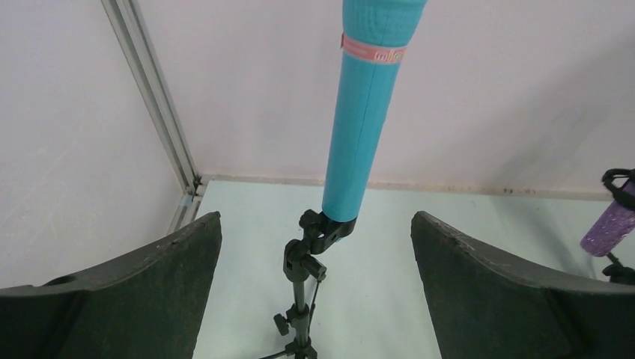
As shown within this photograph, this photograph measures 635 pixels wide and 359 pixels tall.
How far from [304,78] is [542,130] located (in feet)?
1.400

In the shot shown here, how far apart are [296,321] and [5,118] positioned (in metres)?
0.332

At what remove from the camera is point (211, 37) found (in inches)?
18.41

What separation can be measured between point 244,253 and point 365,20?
17.88 inches

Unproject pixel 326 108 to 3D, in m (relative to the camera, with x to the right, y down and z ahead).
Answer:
(0.011, -0.121, 0.549)

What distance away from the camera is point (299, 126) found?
578 millimetres

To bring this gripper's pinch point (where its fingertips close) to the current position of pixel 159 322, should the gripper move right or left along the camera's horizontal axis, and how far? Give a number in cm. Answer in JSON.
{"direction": "left", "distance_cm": 4.4}

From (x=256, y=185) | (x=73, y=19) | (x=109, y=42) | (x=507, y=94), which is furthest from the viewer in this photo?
(x=256, y=185)

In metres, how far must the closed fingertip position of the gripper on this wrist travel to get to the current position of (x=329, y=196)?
0.110

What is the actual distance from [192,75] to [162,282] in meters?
0.491

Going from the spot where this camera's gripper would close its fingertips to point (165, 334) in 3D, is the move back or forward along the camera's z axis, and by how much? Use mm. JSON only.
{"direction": "back", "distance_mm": 55}

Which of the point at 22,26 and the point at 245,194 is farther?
the point at 245,194

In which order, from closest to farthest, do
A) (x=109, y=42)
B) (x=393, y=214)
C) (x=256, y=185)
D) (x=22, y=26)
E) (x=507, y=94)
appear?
(x=22, y=26) < (x=109, y=42) < (x=507, y=94) < (x=393, y=214) < (x=256, y=185)

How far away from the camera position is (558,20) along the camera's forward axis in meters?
0.430

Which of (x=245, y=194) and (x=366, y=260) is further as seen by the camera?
(x=245, y=194)

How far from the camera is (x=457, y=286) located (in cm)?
10.2

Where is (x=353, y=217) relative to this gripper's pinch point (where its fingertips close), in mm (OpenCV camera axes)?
(29, 11, 113)

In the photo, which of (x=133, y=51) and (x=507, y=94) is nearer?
(x=133, y=51)

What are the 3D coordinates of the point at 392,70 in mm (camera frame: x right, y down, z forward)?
(43, -65, 190)

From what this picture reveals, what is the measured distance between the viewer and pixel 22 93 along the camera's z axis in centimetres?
30.5

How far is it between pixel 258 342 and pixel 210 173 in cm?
36.3

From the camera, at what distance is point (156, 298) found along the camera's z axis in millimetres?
89

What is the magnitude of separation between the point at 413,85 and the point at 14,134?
49.5cm

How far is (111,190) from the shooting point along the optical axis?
44.6cm

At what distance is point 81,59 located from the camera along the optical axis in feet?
1.234

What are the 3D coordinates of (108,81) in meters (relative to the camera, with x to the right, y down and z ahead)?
(-0.283, -0.132, 0.426)

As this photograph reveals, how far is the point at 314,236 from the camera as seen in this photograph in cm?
26.2
